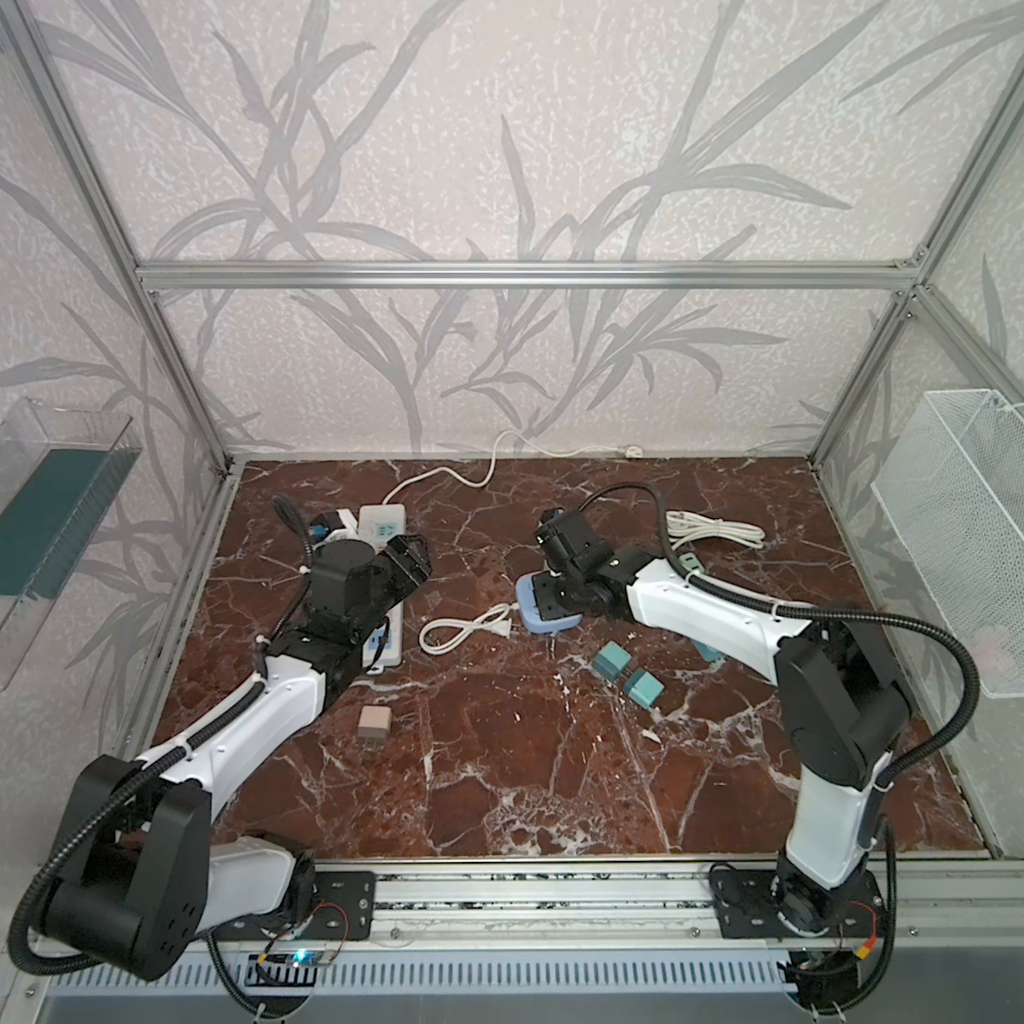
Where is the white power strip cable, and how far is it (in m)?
(631, 452), 1.259 m
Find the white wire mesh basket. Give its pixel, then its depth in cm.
(1021, 601), 79.0 cm
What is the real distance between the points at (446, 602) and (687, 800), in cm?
45.7
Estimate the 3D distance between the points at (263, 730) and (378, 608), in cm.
22.6
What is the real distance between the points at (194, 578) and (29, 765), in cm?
38.3
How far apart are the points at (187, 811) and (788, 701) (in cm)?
45.8
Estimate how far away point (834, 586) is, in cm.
106.4
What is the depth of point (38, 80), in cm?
75.3
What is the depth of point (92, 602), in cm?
90.8
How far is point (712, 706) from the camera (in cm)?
93.0
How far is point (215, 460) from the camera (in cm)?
125.3
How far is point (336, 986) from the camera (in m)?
0.712
